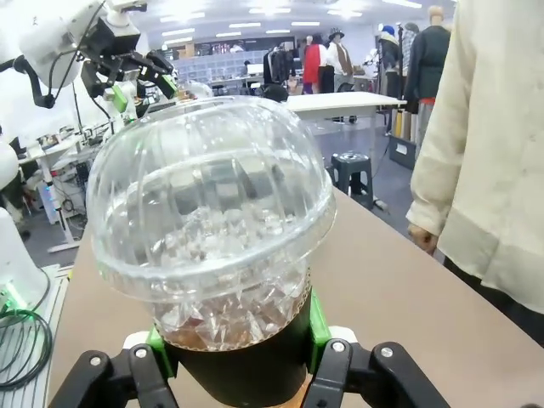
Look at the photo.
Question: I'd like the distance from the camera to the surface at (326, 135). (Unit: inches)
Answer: 174.5 in from the camera.

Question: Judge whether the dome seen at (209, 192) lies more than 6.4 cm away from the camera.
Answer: Yes

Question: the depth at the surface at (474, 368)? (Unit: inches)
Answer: It's 10.4 in away.

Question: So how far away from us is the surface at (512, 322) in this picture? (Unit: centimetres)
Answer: About 30.5 cm from the camera.

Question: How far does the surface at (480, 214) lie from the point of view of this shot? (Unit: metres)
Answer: Its depth is about 0.410 m.

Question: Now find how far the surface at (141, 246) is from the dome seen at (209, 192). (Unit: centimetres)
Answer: I'd say 2.5 cm.

